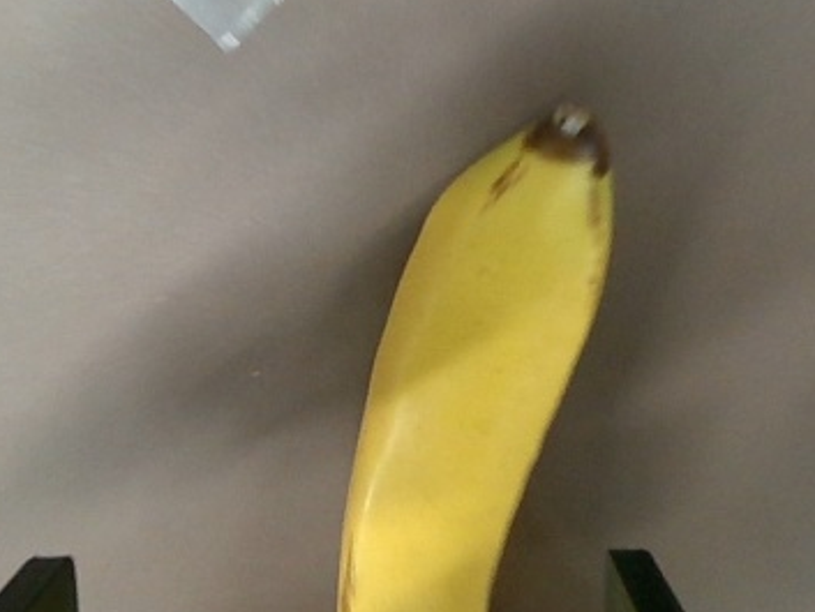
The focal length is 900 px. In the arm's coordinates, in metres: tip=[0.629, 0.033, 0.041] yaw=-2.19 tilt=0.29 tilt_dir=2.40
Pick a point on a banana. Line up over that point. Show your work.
Banana: pixel (504, 271)
Going straight down, the gripper lands at: (352, 524)
Gap right in the picture ~ 0.029 m
Gap up in the picture ~ 0.053 m
Picture right, in the arm's axes = (cos(yaw), sin(yaw)) = (cos(-2.19), sin(-2.19)) = (-0.580, -0.814)
Picture up, in the arm's axes = (-sin(yaw), cos(yaw)) = (0.814, -0.580)
Move = gap right * picture right + gap up * picture up = 0.029 * (-0.580, -0.814) + 0.053 * (0.814, -0.580) = (0.026, -0.054) m
New position = tip + move = (0.629, 0.033) + (0.026, -0.054) = (0.655, -0.021) m
Length of the move = sqrt(0.026**2 + (-0.054)**2) = 0.060 m
Lined up before the move (within 0.02 m)? 0.060 >= 0.02, so no
